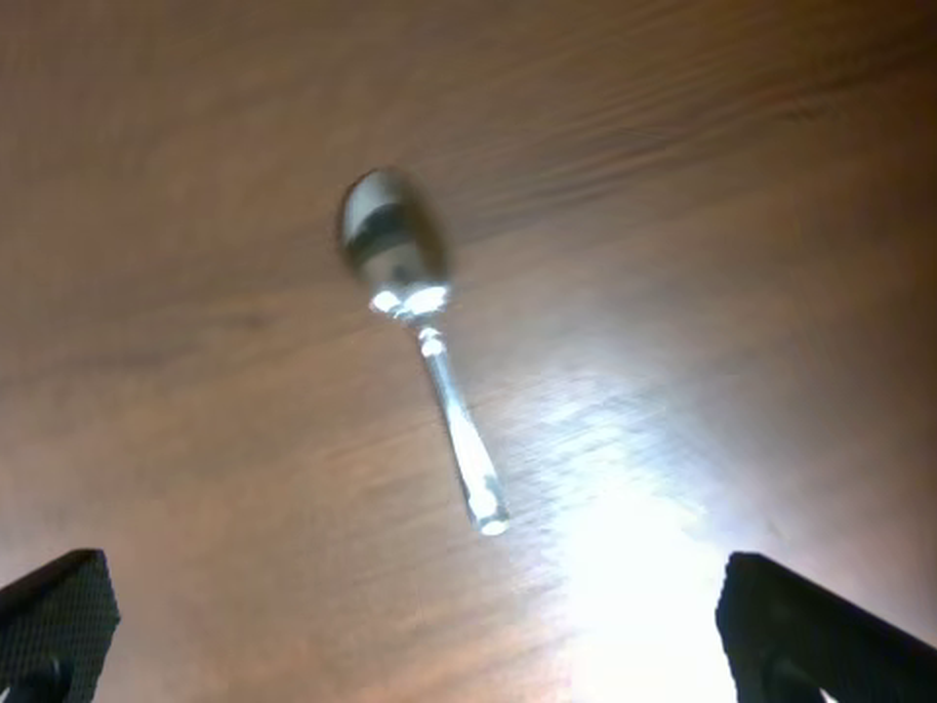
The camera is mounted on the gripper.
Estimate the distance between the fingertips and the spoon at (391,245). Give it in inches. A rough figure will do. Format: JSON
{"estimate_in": 8}
